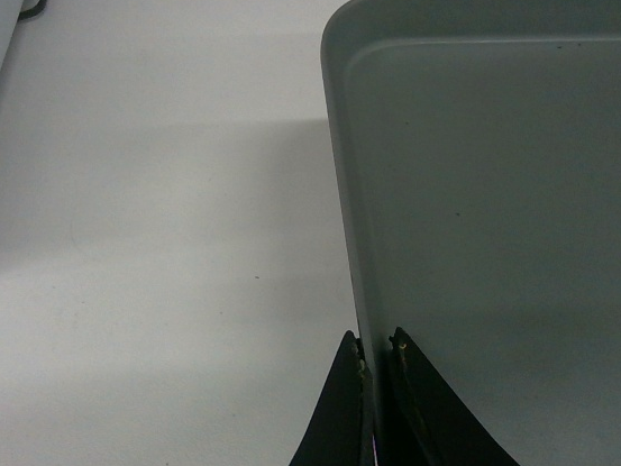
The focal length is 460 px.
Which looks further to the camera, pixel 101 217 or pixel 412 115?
pixel 101 217

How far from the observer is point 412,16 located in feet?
0.518

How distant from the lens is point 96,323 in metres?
0.165

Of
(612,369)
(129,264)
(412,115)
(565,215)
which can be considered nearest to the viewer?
(612,369)

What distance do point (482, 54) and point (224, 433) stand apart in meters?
0.159

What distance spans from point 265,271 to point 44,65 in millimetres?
168

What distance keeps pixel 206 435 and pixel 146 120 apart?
0.483 feet

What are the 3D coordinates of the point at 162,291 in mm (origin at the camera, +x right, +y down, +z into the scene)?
(-55, 22, 171)

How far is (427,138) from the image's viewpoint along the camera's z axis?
0.141m

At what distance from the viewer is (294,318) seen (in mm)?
165

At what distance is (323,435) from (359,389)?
12mm

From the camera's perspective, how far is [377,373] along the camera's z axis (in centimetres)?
8.9

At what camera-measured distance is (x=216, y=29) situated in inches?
10.05

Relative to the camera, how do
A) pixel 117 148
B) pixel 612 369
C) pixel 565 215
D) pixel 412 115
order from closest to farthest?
1. pixel 612 369
2. pixel 565 215
3. pixel 412 115
4. pixel 117 148

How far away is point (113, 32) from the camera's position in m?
0.253

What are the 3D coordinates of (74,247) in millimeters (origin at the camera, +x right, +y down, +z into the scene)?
(-93, 6, 182)

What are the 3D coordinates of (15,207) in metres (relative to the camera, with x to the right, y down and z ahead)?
(-0.123, -0.011, 0.194)

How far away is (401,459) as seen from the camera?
0.084m

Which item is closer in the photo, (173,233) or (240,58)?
(173,233)

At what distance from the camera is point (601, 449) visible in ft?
0.302

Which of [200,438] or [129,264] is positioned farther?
[129,264]

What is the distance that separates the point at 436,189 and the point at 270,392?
0.280 feet
